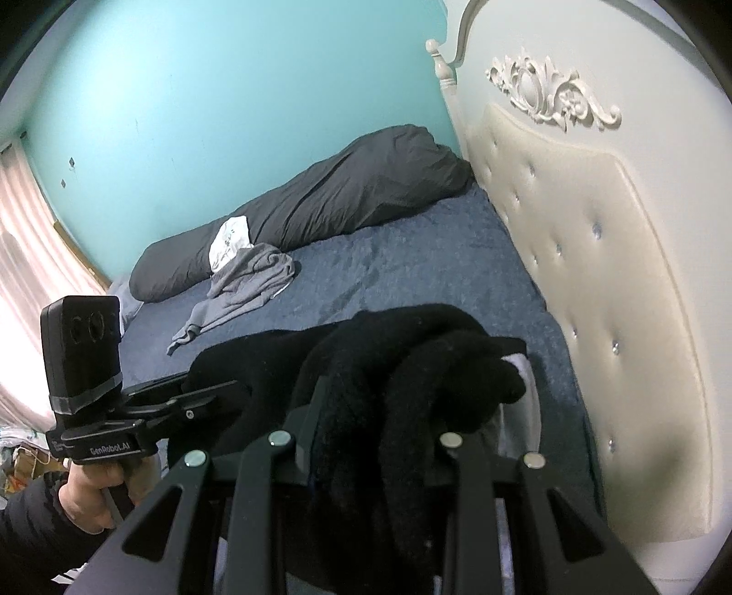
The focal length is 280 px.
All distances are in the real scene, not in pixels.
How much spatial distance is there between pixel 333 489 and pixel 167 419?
0.358ft

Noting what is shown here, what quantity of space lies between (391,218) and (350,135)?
42.5cm

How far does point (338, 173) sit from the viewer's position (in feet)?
2.935

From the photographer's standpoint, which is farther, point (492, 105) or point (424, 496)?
point (492, 105)

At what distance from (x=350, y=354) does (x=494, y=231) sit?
69.8cm

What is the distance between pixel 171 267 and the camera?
3.839 feet

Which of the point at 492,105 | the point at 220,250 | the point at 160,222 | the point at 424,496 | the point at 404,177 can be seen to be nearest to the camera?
the point at 424,496

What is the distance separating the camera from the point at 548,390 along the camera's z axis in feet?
1.195

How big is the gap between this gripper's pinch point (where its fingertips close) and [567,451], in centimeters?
36.2

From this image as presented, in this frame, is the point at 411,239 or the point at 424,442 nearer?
the point at 424,442

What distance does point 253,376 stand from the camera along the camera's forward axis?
15.8cm

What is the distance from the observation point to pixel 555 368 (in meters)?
0.380

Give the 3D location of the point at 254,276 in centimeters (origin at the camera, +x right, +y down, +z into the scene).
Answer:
(-40.3, -14.4, 96.6)

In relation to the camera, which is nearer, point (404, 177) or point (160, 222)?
point (404, 177)

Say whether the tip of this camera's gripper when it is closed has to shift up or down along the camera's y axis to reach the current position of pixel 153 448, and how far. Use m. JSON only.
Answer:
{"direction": "down", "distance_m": 0.032}

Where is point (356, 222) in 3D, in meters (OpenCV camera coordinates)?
(-0.028, -0.317, 0.923)

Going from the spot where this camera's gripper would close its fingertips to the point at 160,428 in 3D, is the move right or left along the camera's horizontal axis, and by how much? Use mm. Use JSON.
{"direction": "left", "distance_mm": 109}

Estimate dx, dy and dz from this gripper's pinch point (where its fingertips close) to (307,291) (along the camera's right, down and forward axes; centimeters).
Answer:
(-17.6, -11.0, 71.4)

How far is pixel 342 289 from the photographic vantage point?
0.786 meters

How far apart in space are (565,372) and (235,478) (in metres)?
0.473

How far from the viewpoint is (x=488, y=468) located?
2.49 inches

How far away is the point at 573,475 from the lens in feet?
0.859

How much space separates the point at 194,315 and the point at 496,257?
103.3 cm

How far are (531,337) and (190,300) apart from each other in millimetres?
1297

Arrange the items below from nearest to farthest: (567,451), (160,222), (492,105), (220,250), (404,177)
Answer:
(567,451)
(492,105)
(404,177)
(220,250)
(160,222)

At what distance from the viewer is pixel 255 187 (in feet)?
3.749

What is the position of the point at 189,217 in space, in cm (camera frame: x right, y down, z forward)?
(-96.2, -54.1, 126.4)
